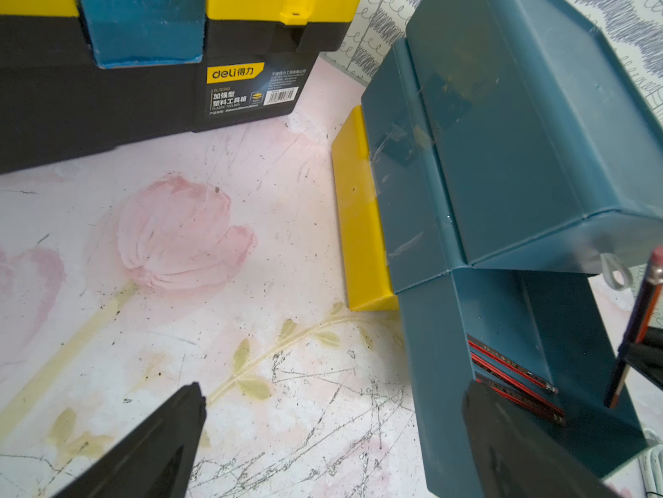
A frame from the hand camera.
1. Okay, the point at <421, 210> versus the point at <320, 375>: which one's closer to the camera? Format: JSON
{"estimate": "point at <421, 210>"}
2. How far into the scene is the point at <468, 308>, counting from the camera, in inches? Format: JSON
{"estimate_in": 10.4}
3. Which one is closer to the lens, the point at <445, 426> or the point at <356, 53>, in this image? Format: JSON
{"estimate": "point at <445, 426>"}
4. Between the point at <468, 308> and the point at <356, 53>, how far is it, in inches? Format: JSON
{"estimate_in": 16.0}
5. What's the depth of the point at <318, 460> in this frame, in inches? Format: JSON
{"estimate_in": 9.5}
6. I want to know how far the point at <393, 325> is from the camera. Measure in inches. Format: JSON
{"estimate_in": 12.5}
